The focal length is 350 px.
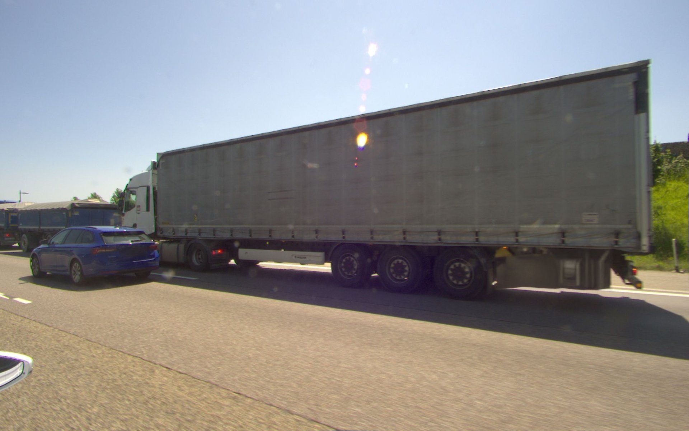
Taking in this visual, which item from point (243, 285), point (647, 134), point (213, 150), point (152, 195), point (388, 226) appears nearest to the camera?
point (647, 134)

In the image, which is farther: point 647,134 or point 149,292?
point 149,292

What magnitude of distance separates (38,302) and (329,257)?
267 inches

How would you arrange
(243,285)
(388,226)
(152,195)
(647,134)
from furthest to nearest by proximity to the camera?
1. (152,195)
2. (243,285)
3. (388,226)
4. (647,134)

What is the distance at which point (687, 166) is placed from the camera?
17953 mm

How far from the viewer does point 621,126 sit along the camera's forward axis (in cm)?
566

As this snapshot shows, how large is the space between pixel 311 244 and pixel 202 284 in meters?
2.93

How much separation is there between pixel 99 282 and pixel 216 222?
333 centimetres

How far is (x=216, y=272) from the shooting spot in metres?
11.2

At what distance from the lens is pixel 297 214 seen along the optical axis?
362 inches

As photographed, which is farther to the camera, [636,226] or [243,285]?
[243,285]

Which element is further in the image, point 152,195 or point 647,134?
point 152,195

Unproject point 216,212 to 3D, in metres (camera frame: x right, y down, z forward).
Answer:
(-3.98, -0.28, 10.91)

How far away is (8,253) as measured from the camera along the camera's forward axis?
18.5m

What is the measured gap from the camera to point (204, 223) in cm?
1123

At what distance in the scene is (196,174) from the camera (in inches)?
452

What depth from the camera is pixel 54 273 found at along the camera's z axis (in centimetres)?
1090

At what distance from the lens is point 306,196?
9.04 metres

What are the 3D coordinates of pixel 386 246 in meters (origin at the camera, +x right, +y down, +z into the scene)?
(0.98, 0.55, 8.27)

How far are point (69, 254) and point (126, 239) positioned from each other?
172 centimetres

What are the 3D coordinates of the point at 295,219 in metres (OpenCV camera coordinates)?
(-1.29, -0.08, 9.22)

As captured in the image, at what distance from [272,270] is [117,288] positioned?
178 inches

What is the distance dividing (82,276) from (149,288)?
1838 millimetres
